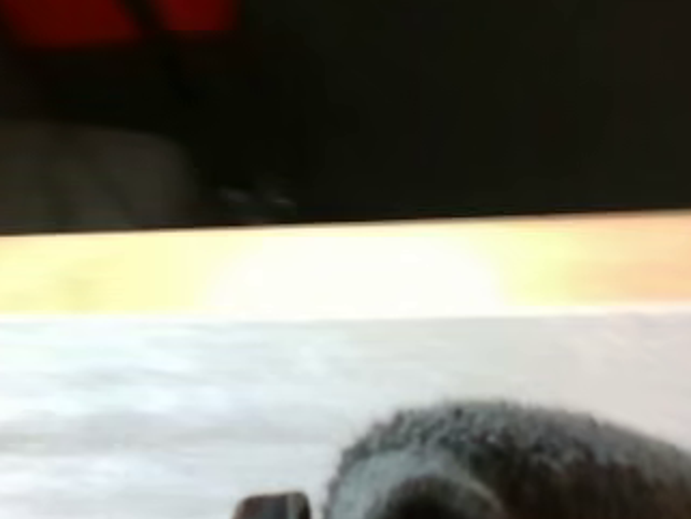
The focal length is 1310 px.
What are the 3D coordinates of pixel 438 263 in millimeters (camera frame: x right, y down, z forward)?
(41, 2, 583)

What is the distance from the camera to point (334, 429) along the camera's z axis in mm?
545

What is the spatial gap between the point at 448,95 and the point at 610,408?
0.528 m

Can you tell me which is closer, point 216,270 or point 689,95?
point 216,270

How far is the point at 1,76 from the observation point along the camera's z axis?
1300 millimetres

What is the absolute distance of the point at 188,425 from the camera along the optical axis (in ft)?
1.888

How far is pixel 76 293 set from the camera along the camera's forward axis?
65.6cm

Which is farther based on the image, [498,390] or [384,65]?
[384,65]

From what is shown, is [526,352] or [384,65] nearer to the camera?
[526,352]

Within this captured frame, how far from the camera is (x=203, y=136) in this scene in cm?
115.3

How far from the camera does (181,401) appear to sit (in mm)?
585

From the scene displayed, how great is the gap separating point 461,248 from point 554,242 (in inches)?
1.62

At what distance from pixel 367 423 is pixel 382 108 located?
54.5 centimetres

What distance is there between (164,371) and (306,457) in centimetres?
9.4

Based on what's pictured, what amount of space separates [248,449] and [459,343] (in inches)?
3.94

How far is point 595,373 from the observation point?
1.699 feet

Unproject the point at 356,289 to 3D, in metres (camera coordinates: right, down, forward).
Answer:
(0.005, 0.014, 0.589)

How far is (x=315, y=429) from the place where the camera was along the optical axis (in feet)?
1.801

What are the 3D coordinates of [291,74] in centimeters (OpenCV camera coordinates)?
(-4.5, -15.6, 110.5)

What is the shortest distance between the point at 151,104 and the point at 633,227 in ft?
2.472

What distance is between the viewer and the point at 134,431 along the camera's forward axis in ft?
1.917
